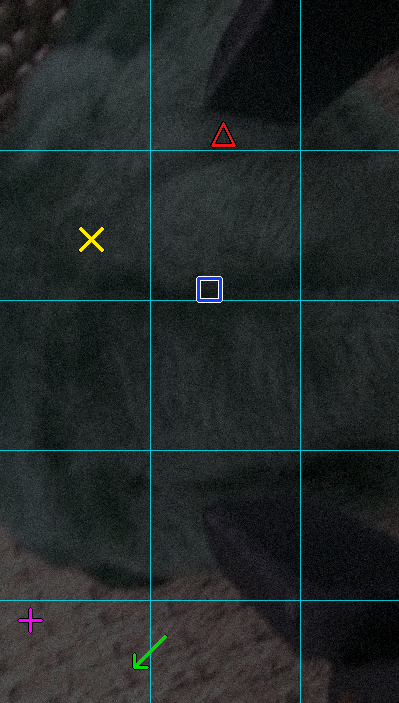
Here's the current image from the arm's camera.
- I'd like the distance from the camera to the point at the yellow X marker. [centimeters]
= 10.3
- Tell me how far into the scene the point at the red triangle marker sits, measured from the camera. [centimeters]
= 9.6
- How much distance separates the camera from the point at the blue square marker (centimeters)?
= 10.7
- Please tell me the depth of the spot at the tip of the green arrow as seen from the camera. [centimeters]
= 17.6
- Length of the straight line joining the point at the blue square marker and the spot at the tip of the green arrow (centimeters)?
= 14.7
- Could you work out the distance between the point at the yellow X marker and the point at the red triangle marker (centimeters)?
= 3.4
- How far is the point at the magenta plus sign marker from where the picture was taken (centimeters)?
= 18.8
